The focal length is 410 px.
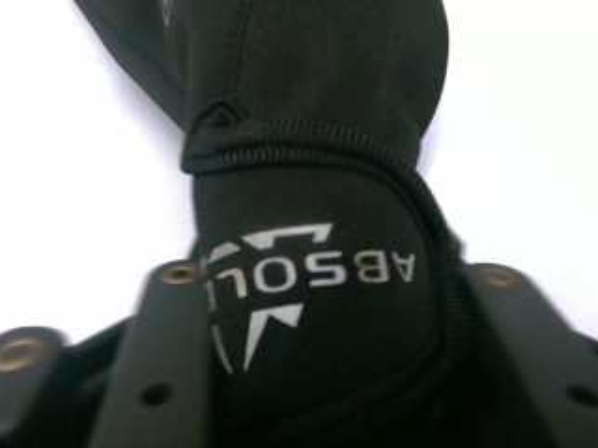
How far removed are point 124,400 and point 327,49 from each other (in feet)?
0.227

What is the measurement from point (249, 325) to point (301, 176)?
0.027 meters

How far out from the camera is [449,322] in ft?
0.246

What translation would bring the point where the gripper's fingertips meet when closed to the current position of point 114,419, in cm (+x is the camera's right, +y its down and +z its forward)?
(-3.0, 2.2, -6.2)

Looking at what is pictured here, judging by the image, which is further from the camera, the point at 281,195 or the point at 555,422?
the point at 281,195

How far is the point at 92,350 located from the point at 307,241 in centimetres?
4.3

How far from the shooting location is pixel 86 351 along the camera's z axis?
0.069 m

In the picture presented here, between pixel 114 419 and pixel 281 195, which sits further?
pixel 281 195

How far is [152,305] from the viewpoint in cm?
7.3

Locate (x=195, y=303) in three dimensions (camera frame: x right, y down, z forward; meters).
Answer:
(-0.019, 0.015, 0.074)

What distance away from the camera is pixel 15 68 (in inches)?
6.20

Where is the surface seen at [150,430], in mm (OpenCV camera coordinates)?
(-18, 25, 49)

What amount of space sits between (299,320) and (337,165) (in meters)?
0.028

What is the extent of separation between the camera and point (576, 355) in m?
0.062

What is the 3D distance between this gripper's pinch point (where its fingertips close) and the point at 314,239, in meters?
0.043

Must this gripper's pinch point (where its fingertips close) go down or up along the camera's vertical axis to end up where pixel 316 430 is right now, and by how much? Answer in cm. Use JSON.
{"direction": "down", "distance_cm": 3.0}

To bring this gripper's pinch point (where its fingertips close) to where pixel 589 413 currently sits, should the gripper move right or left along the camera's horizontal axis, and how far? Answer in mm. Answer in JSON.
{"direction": "right", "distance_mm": 29}

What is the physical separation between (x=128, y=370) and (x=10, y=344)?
0.022m

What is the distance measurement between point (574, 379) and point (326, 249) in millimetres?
40

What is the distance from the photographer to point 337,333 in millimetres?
65

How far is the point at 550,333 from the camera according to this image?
67 millimetres

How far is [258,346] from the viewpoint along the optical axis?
2.59 inches

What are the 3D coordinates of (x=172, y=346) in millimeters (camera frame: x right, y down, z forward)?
(-20, 19, 63)

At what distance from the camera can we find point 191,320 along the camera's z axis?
0.228 feet
